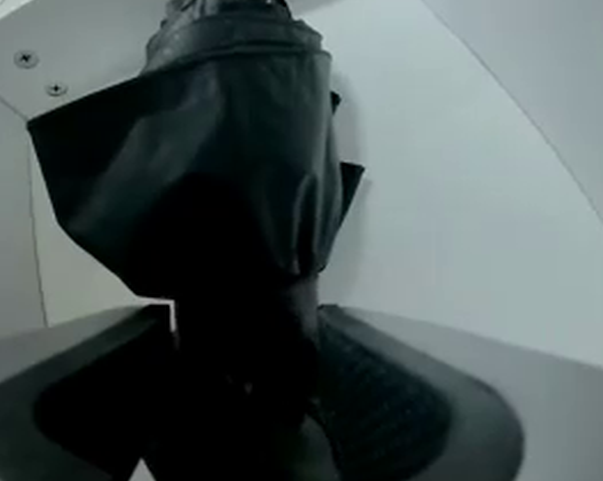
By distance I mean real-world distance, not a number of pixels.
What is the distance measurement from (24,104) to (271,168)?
0.20 m

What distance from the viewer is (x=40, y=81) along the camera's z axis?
6.26 inches

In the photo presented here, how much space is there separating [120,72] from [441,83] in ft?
0.65

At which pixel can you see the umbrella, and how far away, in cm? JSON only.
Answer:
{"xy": [221, 156], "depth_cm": 8.8}

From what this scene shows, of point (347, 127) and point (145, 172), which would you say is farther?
point (347, 127)

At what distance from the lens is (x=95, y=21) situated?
5.60 inches

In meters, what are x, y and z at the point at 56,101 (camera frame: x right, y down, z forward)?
(-0.163, -0.086, 0.180)

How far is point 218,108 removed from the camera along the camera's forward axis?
3.43 inches

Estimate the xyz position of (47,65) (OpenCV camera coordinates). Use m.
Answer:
(-0.151, -0.098, 0.151)

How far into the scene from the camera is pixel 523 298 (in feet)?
0.51

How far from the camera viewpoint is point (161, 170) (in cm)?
8.6

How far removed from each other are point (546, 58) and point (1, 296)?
28.9 cm

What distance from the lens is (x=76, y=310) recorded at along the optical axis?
16.3 cm

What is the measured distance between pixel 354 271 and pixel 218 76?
10.8 centimetres

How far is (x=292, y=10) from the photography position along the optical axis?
0.615 feet

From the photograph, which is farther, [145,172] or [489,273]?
[489,273]

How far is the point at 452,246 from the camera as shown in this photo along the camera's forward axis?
163mm

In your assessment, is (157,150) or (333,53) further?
(333,53)

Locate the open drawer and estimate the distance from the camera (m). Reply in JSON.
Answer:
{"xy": [510, 200], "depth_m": 0.164}
